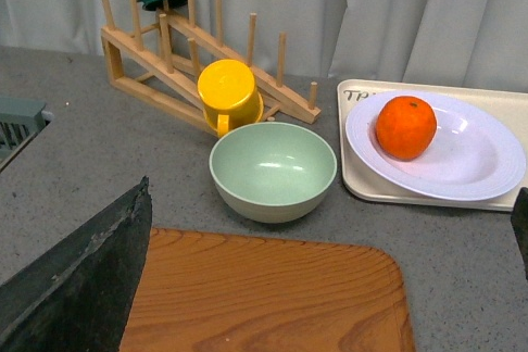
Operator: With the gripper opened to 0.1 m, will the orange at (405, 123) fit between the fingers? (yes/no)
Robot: Yes.
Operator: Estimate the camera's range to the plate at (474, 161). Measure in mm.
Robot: Roughly 578 mm from the viewpoint.
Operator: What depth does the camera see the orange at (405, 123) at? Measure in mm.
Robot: I'd estimate 523 mm.
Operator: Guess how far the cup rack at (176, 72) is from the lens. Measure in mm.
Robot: Approximately 599 mm.
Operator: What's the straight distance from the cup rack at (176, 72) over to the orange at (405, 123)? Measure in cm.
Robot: Just about 31.3 cm.
